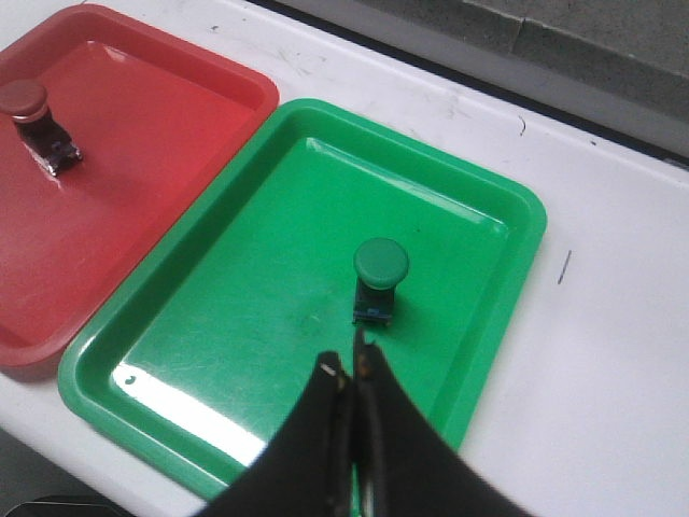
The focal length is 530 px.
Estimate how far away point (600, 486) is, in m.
0.359
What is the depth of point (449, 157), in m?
0.470
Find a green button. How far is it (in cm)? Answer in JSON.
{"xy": [379, 275], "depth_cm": 35.0}
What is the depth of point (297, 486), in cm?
6.7
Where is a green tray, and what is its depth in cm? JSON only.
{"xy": [270, 280], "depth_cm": 42.5}
